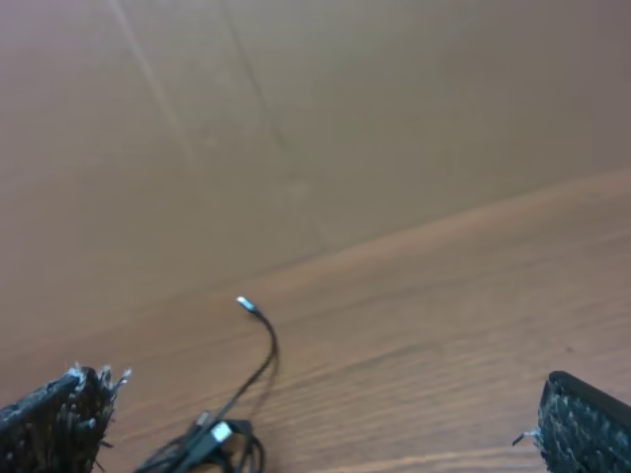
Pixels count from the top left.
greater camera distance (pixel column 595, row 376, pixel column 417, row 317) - pixel column 417, row 317
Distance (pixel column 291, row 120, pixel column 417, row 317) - 32.0 centimeters
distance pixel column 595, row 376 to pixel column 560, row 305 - 8.6 centimeters
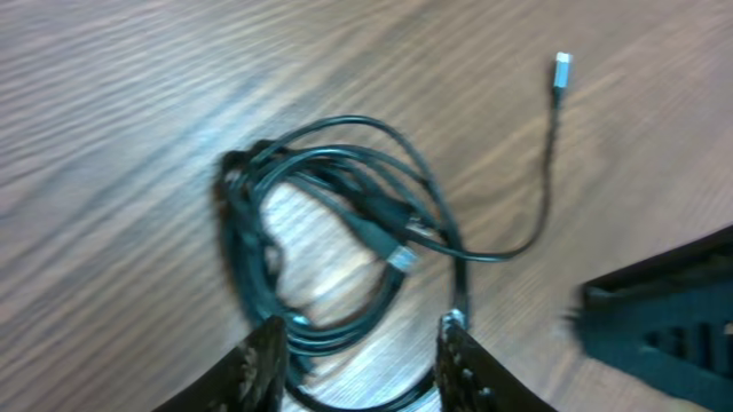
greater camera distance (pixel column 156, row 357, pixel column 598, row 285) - pixel column 156, row 357
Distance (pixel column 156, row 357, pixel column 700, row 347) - 21.3 centimeters
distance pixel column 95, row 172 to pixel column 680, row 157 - 48.2 centimeters
